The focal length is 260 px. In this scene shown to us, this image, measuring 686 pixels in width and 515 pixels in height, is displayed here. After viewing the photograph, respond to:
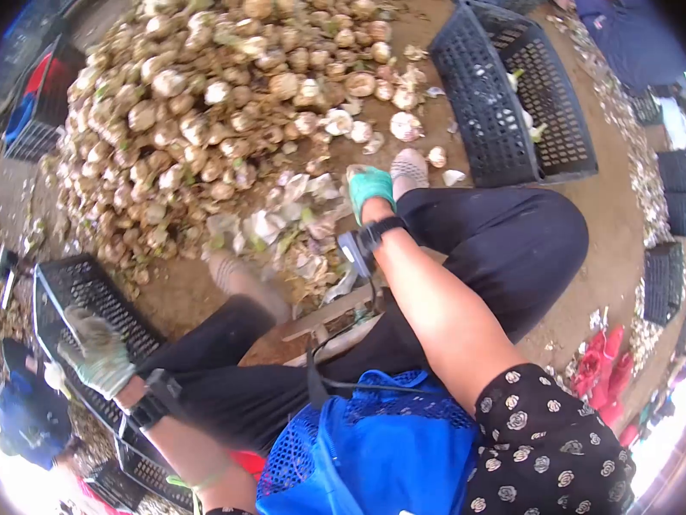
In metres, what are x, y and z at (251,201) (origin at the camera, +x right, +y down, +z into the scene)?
(-0.205, -0.126, 0.556)

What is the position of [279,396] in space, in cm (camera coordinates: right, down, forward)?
(-9.2, 20.1, 33.6)

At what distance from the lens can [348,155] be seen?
56.1 centimetres

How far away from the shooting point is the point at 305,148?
55.3 cm

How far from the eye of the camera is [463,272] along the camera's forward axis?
295mm

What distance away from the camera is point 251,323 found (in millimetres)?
473

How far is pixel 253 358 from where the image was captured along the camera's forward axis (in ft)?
2.003

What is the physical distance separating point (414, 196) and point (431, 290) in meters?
0.262

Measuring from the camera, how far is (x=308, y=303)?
581mm

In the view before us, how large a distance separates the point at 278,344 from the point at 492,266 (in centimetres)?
50.9

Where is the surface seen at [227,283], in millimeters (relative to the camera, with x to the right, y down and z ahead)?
(-257, 57, 544)

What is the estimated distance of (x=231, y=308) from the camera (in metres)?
0.502

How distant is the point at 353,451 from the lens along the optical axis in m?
0.164

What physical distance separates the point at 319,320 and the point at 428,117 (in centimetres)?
55.6

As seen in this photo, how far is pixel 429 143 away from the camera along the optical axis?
22.78 inches

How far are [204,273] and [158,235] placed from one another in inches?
6.04

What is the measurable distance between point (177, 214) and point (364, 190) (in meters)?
0.429
